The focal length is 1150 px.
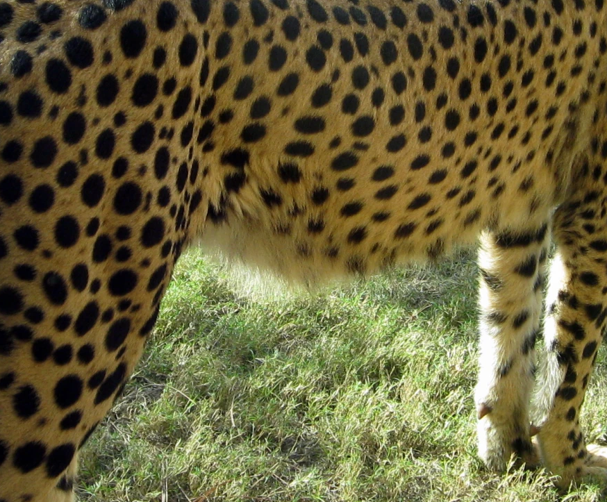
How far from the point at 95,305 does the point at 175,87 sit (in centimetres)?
51

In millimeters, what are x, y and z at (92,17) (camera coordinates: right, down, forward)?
(-459, -509, 2467)

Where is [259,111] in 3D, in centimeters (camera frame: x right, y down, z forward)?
(-11, -33, 273)

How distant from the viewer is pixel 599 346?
4.10 m

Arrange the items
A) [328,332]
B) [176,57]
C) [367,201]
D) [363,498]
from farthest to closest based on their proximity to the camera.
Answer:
[328,332], [363,498], [367,201], [176,57]

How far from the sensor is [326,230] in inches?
118

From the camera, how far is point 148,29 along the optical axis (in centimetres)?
251

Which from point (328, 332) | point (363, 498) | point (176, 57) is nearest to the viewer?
point (176, 57)

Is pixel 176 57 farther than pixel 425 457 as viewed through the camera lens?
No

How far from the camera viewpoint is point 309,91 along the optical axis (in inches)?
110

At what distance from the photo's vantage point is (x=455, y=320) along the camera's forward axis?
447 centimetres

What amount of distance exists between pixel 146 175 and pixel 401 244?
38.4 inches

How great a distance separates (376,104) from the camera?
292 centimetres

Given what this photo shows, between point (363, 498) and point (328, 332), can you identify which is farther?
point (328, 332)

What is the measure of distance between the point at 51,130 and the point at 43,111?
0.14 ft

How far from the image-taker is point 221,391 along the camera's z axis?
3.92 meters

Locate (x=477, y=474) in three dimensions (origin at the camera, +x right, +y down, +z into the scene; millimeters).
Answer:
(562, 718, 3800)

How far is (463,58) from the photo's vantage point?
3144mm

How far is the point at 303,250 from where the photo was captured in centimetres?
302

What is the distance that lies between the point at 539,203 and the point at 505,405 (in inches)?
26.5

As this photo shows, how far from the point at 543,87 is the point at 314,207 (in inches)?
35.4

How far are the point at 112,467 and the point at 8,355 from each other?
49.0 inches

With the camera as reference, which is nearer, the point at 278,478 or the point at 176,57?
the point at 176,57
